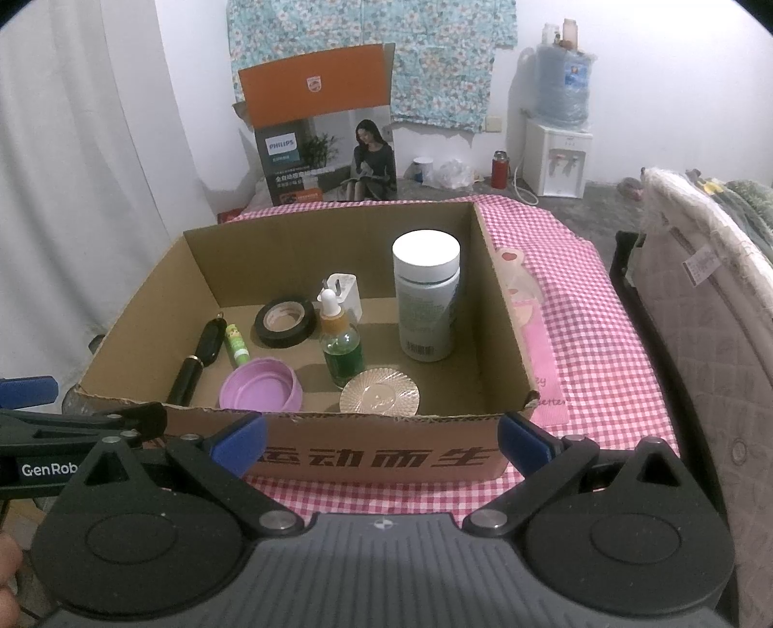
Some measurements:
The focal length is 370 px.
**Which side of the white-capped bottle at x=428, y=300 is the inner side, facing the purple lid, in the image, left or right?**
left

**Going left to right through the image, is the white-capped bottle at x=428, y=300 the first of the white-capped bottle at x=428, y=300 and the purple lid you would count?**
no

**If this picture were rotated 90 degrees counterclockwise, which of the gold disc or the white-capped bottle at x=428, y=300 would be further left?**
the white-capped bottle

